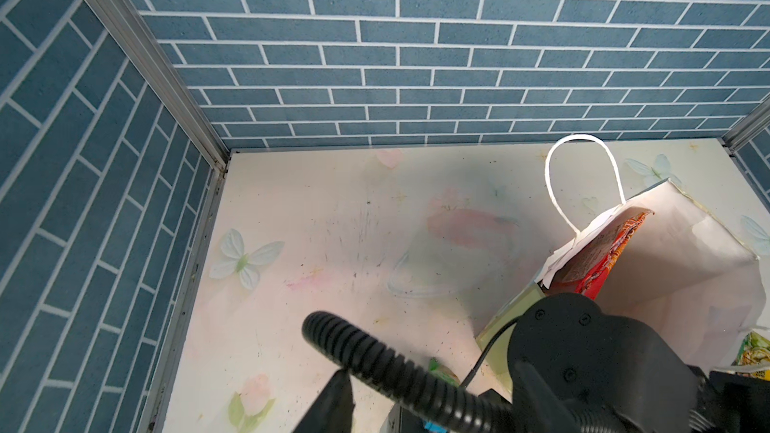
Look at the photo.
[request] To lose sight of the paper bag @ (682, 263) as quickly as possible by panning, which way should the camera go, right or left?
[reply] left
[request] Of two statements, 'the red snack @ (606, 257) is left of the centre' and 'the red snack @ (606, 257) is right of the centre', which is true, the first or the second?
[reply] the second
